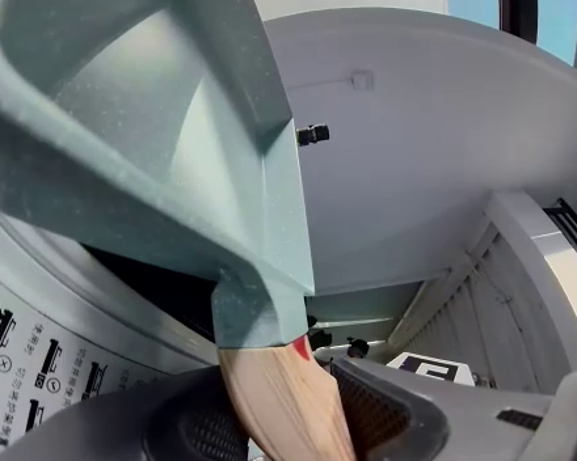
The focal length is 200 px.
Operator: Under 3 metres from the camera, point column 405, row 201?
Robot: yes
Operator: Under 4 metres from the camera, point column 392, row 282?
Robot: yes
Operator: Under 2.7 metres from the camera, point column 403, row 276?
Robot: yes
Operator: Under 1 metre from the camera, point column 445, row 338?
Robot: no
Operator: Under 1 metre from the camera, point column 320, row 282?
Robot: no
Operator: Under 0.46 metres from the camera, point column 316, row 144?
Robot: no
